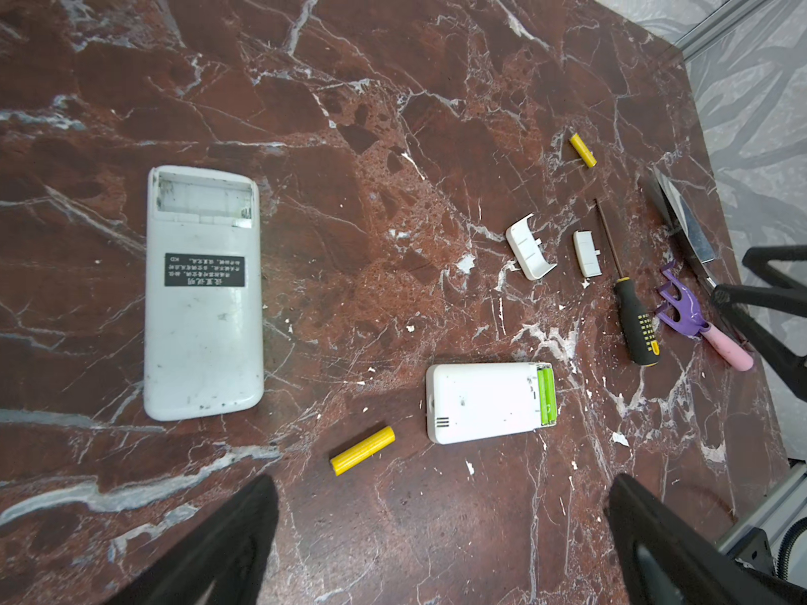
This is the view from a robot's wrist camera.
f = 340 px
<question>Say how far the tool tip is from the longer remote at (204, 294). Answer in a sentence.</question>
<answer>Right now, the longer remote at (204, 294) is 17.3 centimeters from the gripper tips.</answer>
